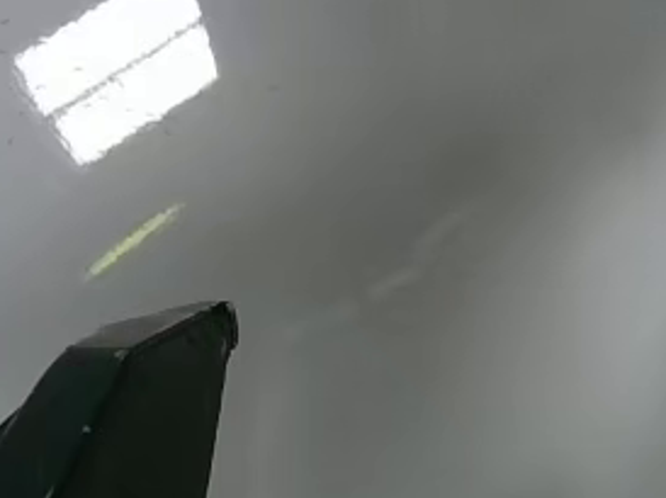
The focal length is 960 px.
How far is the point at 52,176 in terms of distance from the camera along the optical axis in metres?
0.124

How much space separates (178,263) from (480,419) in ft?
0.157

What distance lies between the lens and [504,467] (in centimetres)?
13.8

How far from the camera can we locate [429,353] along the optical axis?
0.450ft

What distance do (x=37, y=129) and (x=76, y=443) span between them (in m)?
0.063

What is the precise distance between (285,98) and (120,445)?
7.1 cm

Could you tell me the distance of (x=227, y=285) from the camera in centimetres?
12.9

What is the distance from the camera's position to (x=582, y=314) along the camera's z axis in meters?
0.148

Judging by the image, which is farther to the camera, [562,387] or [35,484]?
[562,387]

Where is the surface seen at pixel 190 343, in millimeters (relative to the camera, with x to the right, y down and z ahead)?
(-13, 9, 94)

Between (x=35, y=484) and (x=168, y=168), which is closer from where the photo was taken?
(x=35, y=484)

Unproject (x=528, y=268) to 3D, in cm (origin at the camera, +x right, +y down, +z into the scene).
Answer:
(3.0, 0.3, 14.6)

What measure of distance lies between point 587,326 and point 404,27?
0.177 feet

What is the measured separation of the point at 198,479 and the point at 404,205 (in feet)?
0.190

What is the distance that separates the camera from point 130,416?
78mm

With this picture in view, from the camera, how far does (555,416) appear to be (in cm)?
14.3

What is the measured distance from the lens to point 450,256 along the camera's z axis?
0.465 feet

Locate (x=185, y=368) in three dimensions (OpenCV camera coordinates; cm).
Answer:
(-1.3, 1.1, 9.3)

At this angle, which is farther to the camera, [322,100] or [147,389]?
[322,100]

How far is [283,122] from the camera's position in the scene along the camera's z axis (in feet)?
0.444

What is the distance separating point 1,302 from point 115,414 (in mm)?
50
